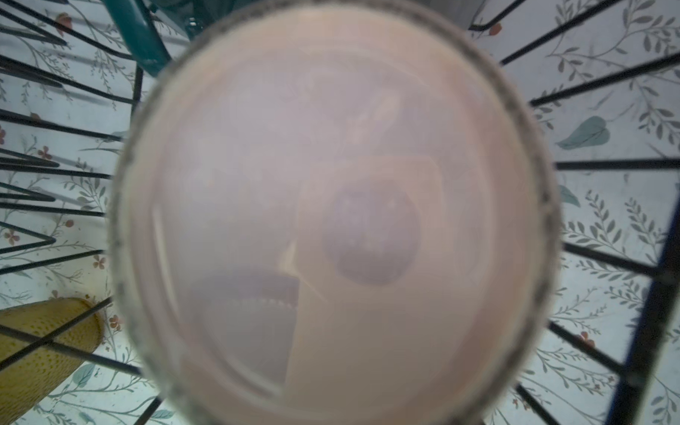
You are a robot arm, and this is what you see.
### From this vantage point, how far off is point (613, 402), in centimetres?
6.6 centimetres

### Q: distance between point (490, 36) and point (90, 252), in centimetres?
34.3 centimetres

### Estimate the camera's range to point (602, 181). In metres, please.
0.164 metres

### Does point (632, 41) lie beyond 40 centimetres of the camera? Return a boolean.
false

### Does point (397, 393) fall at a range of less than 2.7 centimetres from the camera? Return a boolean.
false

